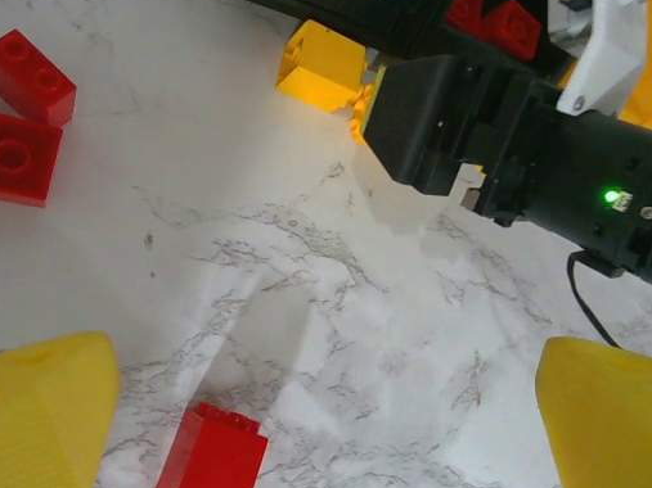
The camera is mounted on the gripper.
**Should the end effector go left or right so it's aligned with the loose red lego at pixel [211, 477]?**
Left

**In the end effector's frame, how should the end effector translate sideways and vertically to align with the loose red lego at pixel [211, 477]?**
Left 48 mm / down 128 mm

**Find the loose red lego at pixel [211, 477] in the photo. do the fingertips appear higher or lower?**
Higher

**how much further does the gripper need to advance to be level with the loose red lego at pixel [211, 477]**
55 mm

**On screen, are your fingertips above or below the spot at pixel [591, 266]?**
Below

